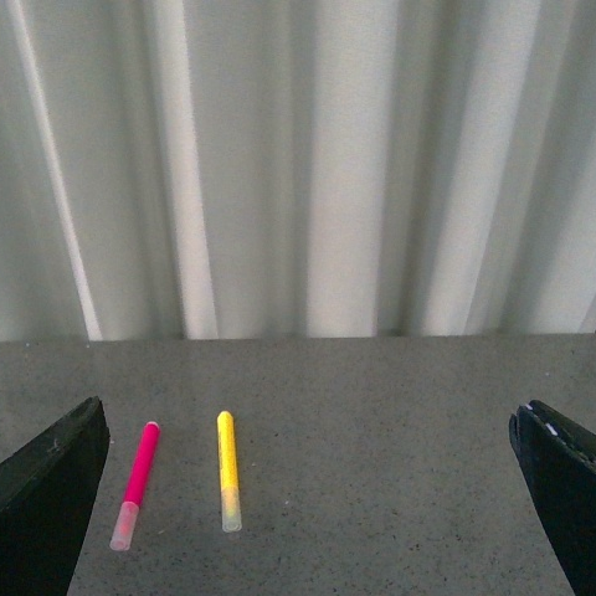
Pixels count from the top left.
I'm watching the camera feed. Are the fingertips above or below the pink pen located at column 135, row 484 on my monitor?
In the shot, the fingertips are above the pink pen located at column 135, row 484.

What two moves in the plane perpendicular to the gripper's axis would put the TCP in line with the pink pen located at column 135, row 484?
Shift 12.0 centimeters to the left and 28.5 centimeters down.

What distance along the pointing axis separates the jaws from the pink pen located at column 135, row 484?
21.9 centimeters in the pointing direction.

